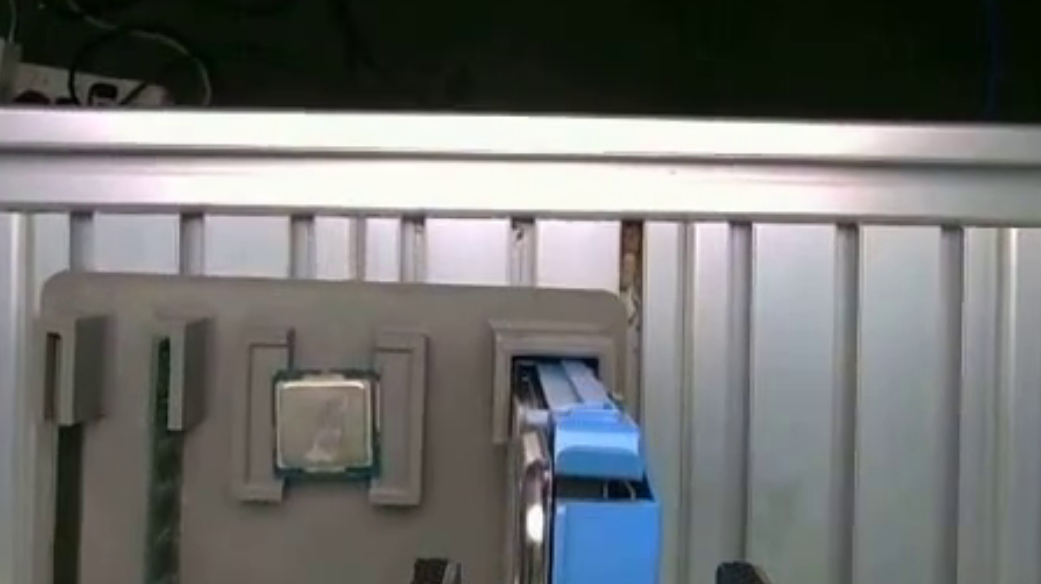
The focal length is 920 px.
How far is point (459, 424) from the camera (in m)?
0.325
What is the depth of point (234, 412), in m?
0.316
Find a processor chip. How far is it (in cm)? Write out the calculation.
Position in the image: (324, 408)
Endpoints: (324, 373), (324, 475)
Size in the image = 475 − 373 = 102 px
True size ≈ 3.5 cm
Depth = focal length × true size ÷ size in the image = 920 × 3.5 ÷ 102 = 31.6 cm
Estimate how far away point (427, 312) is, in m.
0.327
